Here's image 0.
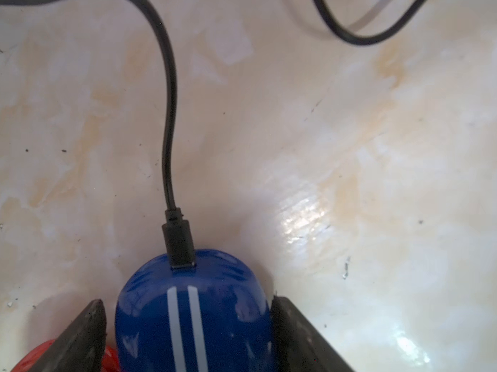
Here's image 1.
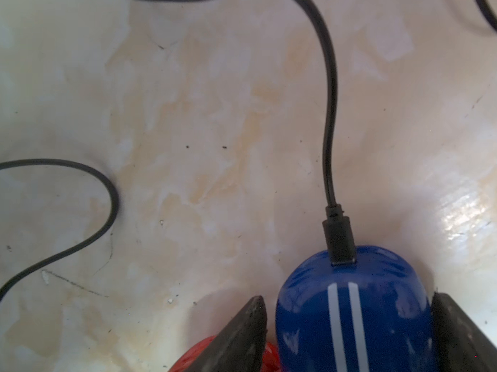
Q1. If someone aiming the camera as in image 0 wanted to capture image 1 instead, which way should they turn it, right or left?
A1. Left

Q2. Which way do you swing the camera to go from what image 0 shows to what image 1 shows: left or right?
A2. Left

